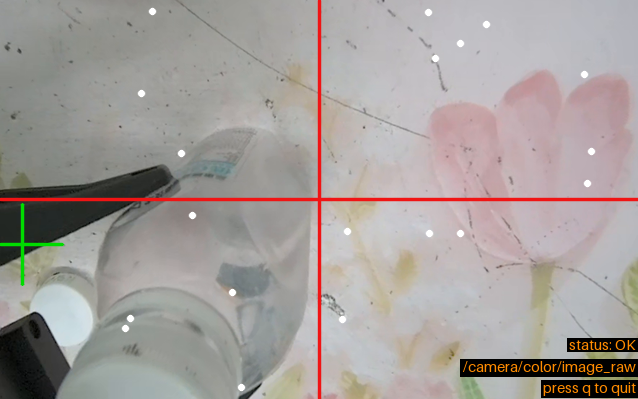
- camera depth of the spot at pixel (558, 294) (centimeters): 29
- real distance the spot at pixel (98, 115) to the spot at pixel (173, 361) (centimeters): 19
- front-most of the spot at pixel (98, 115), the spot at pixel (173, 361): spot at pixel (173, 361)
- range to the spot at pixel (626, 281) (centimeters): 29
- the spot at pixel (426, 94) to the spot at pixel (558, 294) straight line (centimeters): 13
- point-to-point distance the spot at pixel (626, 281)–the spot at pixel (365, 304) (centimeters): 15
